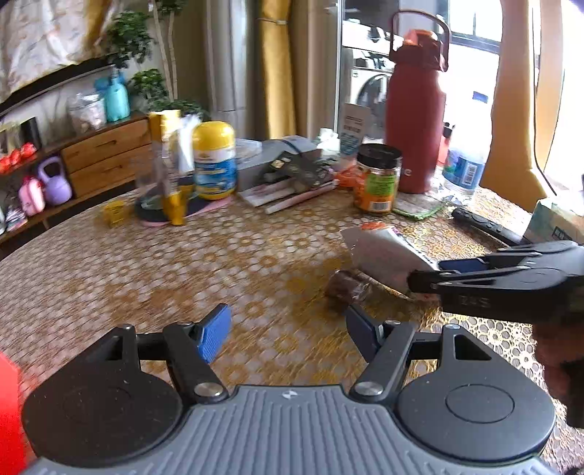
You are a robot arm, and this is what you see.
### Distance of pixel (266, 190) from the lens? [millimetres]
392

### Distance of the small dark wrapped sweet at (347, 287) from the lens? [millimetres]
225

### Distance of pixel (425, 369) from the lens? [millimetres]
184

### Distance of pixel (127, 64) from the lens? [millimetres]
1079

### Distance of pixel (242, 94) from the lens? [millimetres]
1325

